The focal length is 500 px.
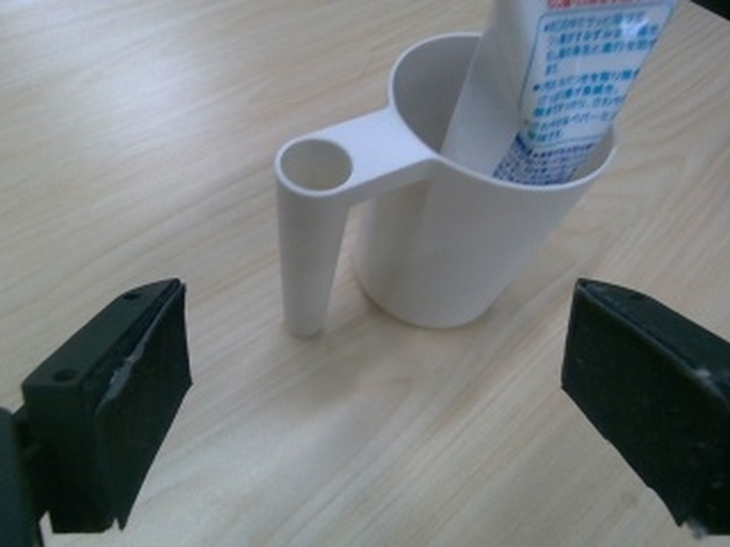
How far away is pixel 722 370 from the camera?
0.07 m

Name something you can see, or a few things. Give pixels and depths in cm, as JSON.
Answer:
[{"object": "white cup", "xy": [464, 242], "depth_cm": 16.5}, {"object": "hollow tube-shaped handle", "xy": [315, 229], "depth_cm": 14.0}]

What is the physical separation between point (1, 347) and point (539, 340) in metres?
0.23

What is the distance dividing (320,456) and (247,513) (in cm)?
3.3

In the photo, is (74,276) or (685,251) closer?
(74,276)

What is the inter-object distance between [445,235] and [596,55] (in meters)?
0.07

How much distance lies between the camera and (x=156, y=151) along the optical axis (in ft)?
0.84

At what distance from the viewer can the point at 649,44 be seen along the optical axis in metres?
0.13

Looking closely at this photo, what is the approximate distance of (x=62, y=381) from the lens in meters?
0.06

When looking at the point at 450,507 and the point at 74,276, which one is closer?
the point at 450,507

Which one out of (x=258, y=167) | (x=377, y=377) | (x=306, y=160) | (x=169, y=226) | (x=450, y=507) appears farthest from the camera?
(x=258, y=167)

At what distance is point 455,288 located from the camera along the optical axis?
19.2cm

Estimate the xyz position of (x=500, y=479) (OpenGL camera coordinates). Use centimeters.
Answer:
(5.2, -8.0, -19.5)

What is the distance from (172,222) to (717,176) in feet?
1.05

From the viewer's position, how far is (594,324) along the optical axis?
0.09 m

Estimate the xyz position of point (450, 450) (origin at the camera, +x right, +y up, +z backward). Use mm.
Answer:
(33, -70, -198)

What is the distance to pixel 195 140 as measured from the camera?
26.6 cm

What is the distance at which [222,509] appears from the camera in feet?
0.56
